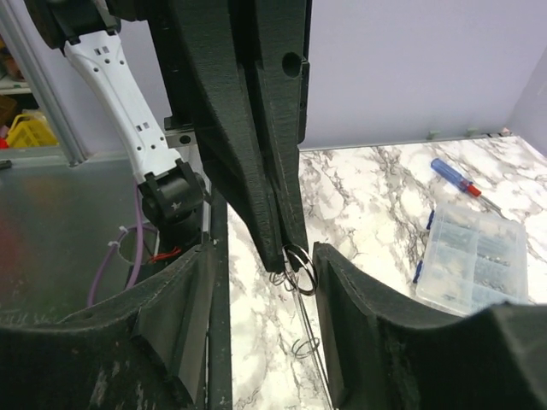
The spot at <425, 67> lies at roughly 721 millimetres from the camera.
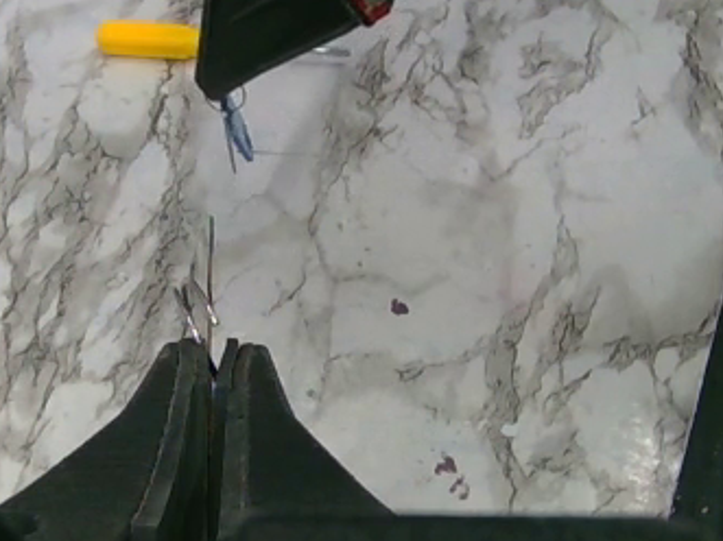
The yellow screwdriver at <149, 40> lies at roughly 477 millimetres from the camera.
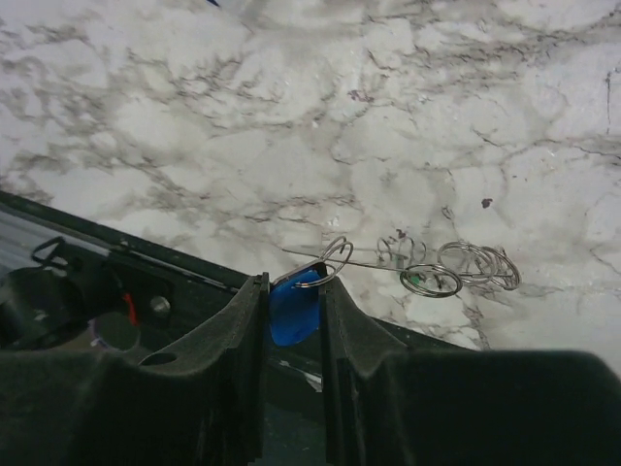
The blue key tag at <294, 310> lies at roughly 140 millimetres from the camera.
